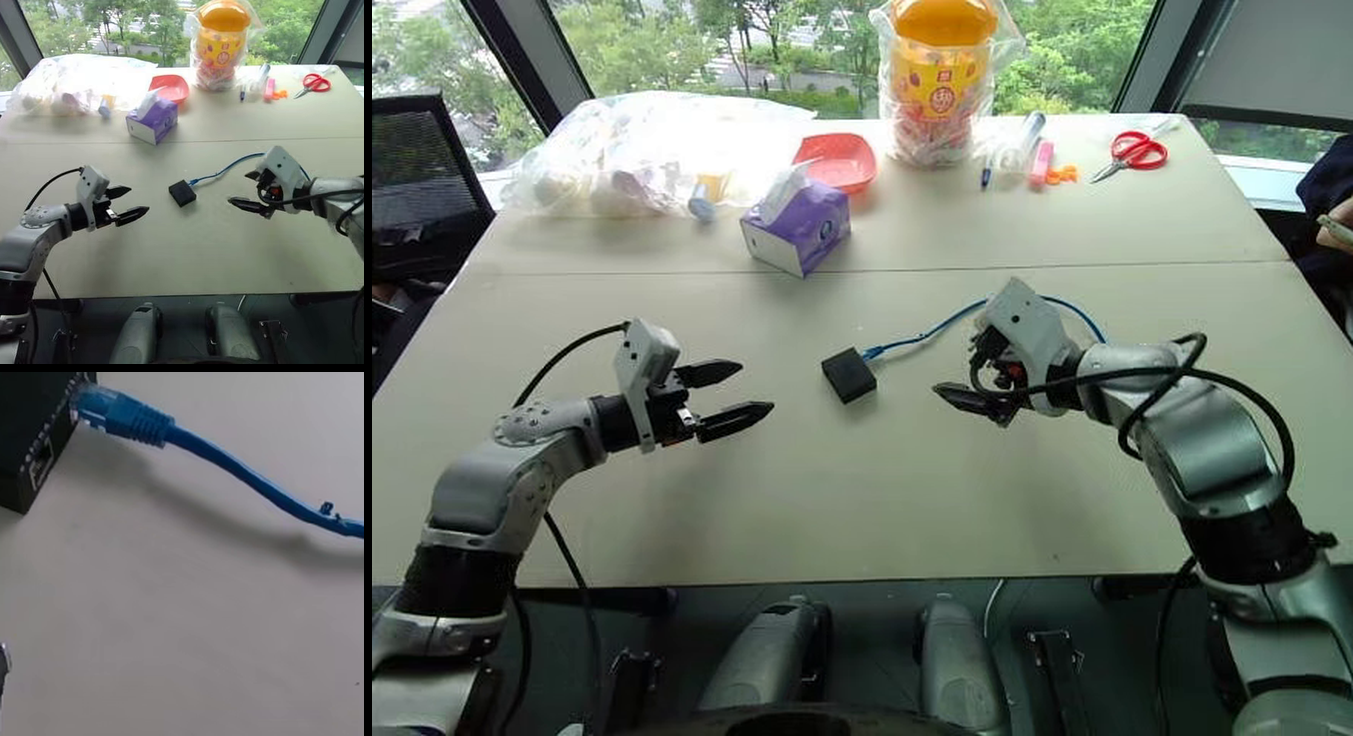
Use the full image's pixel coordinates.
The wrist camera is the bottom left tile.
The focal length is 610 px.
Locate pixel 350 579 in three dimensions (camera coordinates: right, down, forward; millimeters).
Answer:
(52, 8, 189)

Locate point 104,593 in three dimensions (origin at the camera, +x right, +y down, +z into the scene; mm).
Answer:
(-23, 12, 182)

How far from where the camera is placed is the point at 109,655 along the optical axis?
0.563 ft

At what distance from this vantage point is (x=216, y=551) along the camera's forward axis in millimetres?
192

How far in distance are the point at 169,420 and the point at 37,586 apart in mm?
67

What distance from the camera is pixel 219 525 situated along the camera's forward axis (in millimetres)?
197

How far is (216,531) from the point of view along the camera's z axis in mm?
195

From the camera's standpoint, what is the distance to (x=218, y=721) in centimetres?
16.3

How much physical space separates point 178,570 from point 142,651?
0.095ft

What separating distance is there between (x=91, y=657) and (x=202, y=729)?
0.124 ft

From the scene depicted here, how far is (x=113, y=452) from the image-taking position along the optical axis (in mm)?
207

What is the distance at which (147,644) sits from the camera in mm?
174

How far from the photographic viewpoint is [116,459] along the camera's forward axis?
0.676 ft

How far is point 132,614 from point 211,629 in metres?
0.024

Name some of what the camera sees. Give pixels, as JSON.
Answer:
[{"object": "blue Ethernet cable", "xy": [286, 499]}]
